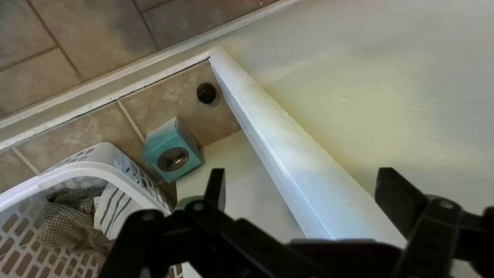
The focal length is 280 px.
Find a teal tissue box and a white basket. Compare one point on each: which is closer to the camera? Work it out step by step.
Teal tissue box: at (164, 142), depth ≈ 74.7 cm
White basket: at (88, 169), depth ≈ 63.7 cm
Compare the depths: 63.7 < 74.7
Closer: white basket
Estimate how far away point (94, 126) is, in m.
0.807
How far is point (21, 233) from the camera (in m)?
0.800
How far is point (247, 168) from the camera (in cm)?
74.7
